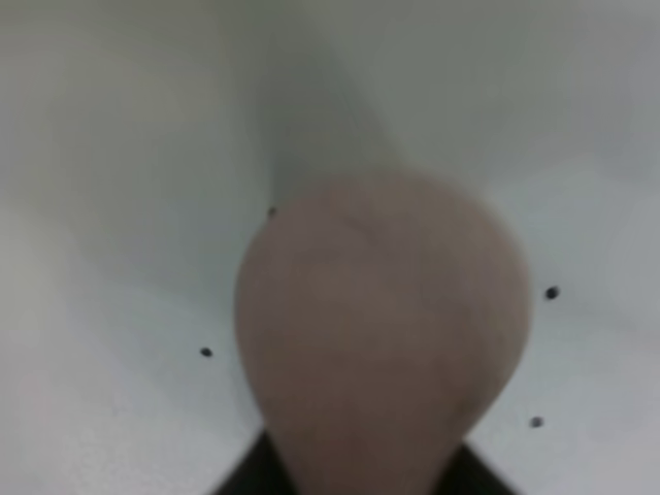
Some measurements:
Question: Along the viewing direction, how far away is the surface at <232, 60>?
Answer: Approx. 5.1 inches

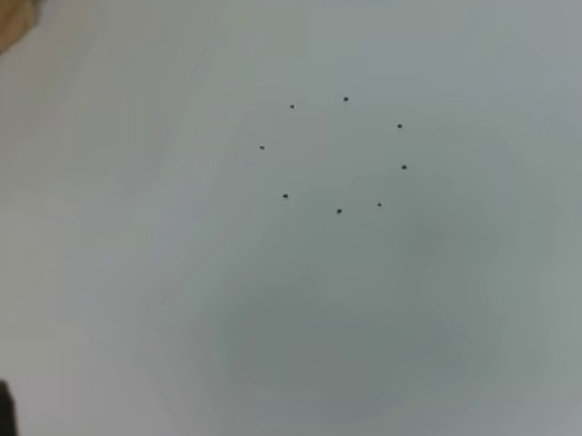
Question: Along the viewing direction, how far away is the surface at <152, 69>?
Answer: Approx. 22.4 inches

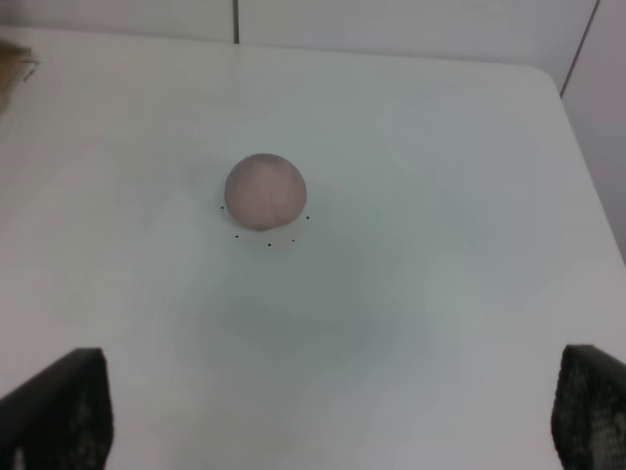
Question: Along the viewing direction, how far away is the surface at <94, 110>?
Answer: Approx. 23.6 inches

